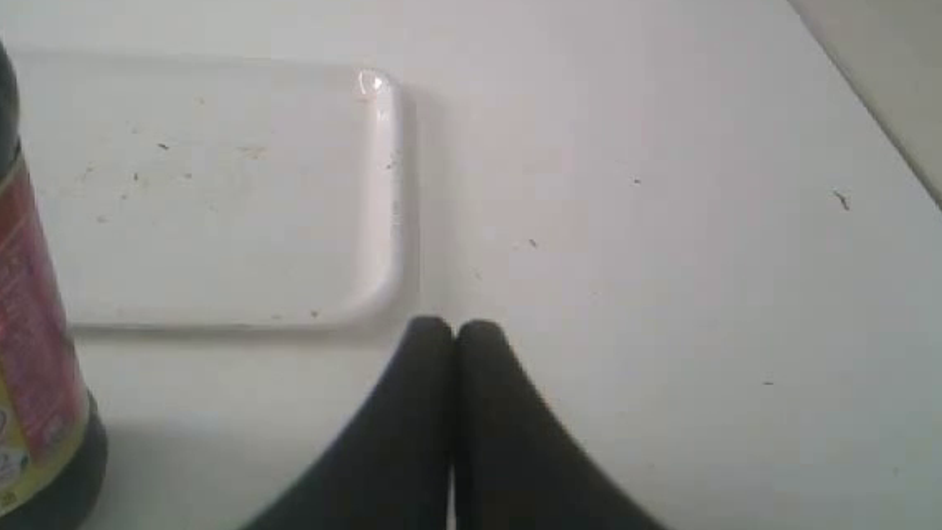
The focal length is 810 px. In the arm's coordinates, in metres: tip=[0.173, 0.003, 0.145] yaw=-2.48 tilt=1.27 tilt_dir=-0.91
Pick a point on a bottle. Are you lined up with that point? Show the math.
Bottle: at (17, 440)
Spot straight below the gripper: below the image
Gap right in the image ≈ -0.102 m
Gap up in the image ≈ 0.043 m
Image right, in the arm's axes = (cos(yaw), sin(yaw)) = (cos(-2.48), sin(-2.48)) = (-0.789, -0.614)
Image up, in the arm's axes = (-sin(yaw), cos(yaw)) = (0.614, -0.789)
Move = gap right × image right + gap up × image up = -0.102 × (-0.789, -0.614) + 0.043 × (0.614, -0.789) = (0.107, 0.029) m
Target = tip + move = (0.173, 0.003) + (0.107, 0.029) = (0.280, 0.032) m
Length of the move = √(0.107² + 0.029²) = 0.111 m
Lined up (within 0.02 m)? 0.111 ≥ 0.02, so no
